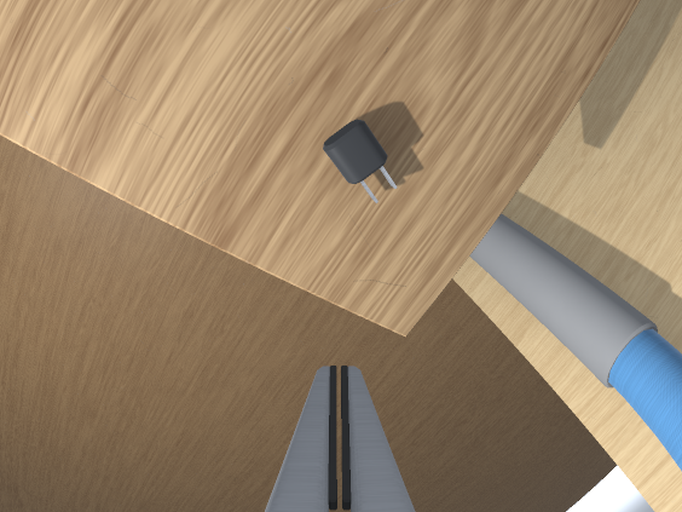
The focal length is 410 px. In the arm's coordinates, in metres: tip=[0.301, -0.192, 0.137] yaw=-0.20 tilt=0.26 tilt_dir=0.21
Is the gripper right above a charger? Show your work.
Charger: at (357, 154)
Spot straight below the gripper: (279, 200)
Gap right in the picture ≈ 0.038 m
Gap up in the picture ≈ 0.026 m
Picture right, in the arm's axes = (cos(yaw), sin(yaw)) = (cos(-0.20), sin(-0.20)) = (0.980, -0.199)
Picture up, in the arm's axes = (-sin(yaw), cos(yaw)) = (0.199, 0.980)
Move = gap right × picture right + gap up × picture up = 0.038 × (0.980, -0.199) + 0.026 × (0.199, 0.980) = (0.042, 0.018) m
Target = tip + move = (0.301, -0.192) + (0.042, 0.018) = (0.343, -0.174) m
Distance to move = √(0.042² + 0.018²) = 0.046 m
Lined up (within 0.02 m)? 0.046 ≥ 0.02, so no
